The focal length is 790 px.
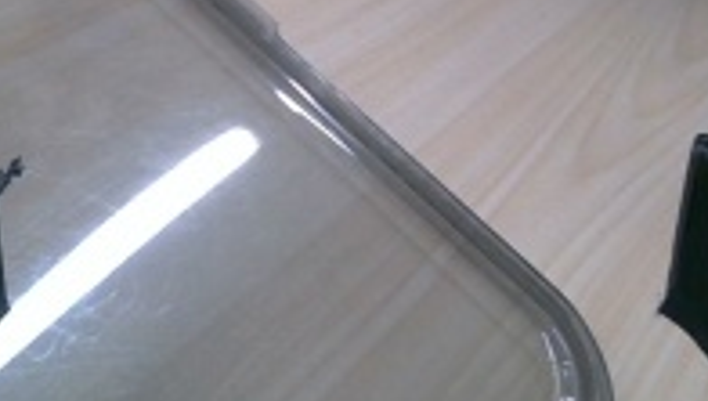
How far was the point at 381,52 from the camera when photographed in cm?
23.5

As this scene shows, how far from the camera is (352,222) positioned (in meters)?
0.20

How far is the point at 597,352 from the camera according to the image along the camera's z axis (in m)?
0.20

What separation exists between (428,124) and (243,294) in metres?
0.08

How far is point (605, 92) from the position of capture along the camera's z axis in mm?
264

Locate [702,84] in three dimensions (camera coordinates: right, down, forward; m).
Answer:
(0.120, -0.041, 0.285)

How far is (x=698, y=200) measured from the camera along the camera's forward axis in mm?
95

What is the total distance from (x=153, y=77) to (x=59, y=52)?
0.97 inches

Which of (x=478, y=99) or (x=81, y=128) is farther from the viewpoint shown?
(x=478, y=99)

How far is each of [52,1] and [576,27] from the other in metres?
0.17

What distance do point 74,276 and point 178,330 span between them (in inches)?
0.99

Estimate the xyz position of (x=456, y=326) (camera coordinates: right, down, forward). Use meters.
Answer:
(0.024, 0.029, 0.194)

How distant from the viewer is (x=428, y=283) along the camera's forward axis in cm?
19.7

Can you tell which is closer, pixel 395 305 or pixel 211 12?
pixel 395 305

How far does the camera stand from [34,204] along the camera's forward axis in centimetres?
16.7

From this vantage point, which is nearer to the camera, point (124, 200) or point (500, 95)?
point (124, 200)

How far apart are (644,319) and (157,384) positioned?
0.13 m

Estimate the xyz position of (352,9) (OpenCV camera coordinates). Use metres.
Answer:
(-0.001, -0.059, 0.240)

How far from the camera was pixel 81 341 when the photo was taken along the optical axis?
0.515 feet

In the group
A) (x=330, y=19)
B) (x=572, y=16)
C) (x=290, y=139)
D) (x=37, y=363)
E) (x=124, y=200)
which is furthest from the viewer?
(x=572, y=16)

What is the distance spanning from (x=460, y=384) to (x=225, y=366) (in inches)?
2.15

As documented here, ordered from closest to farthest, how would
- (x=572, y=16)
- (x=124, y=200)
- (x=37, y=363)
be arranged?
(x=37, y=363) → (x=124, y=200) → (x=572, y=16)

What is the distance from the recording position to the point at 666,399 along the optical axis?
20.6cm
